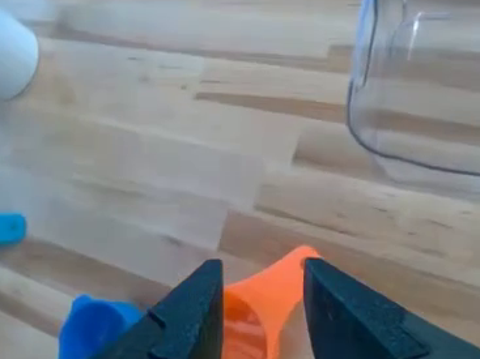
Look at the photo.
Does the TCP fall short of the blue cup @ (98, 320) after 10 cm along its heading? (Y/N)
Y
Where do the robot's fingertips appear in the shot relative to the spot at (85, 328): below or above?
above
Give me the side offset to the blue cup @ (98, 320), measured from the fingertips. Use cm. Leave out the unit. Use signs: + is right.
-12.6
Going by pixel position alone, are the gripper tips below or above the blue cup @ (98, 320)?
above
